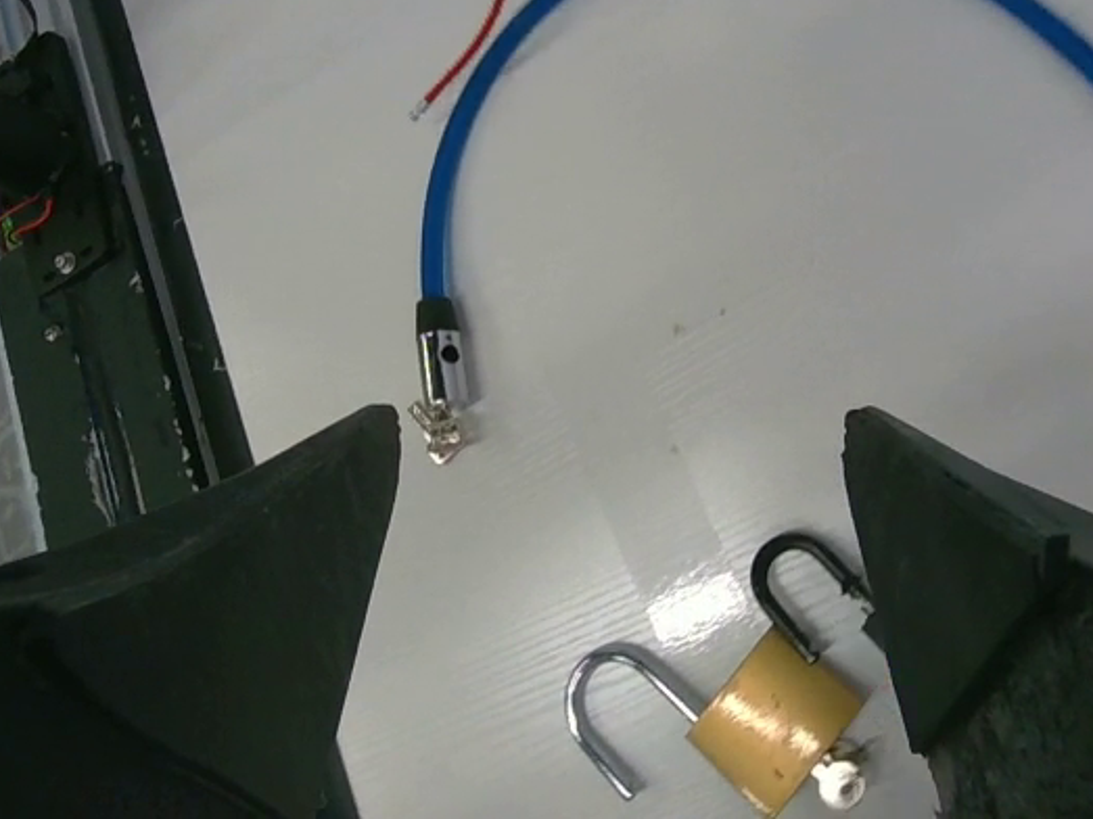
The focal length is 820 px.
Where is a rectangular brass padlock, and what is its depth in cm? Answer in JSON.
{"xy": [780, 713], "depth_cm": 35.6}
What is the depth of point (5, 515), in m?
0.539
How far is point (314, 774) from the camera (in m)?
0.111
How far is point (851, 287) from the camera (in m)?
0.398
